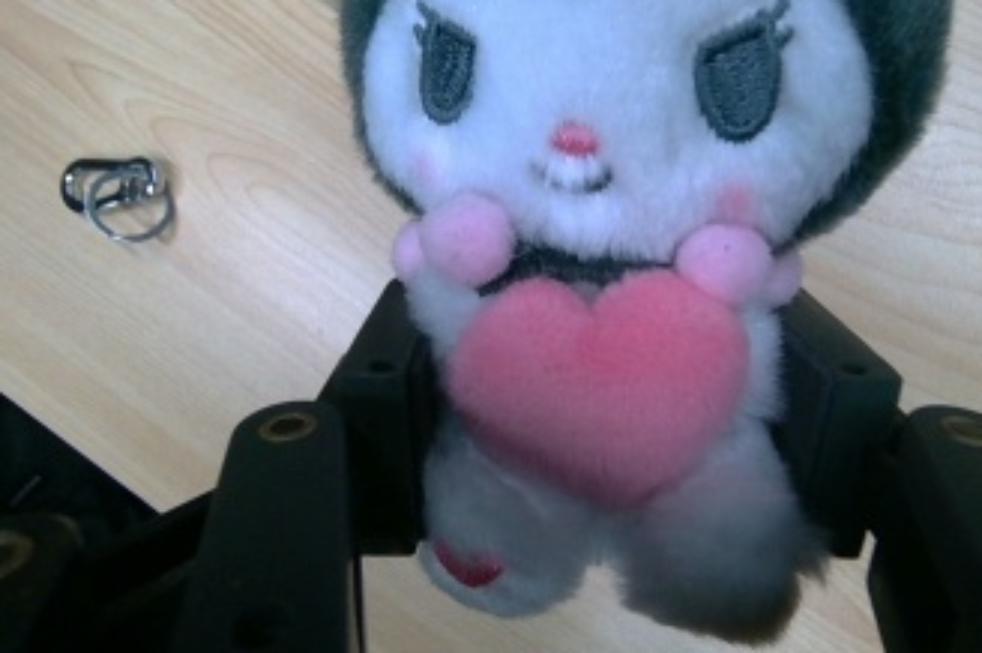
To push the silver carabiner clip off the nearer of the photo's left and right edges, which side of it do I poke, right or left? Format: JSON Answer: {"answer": "right"}
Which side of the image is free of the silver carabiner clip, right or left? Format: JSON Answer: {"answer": "right"}
